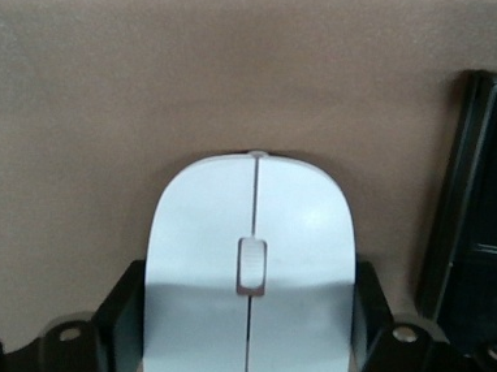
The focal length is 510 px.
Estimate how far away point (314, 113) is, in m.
0.14
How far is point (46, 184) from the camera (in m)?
0.14
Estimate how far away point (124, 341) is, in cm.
12.9
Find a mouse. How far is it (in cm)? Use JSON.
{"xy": [250, 260], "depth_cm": 13.7}
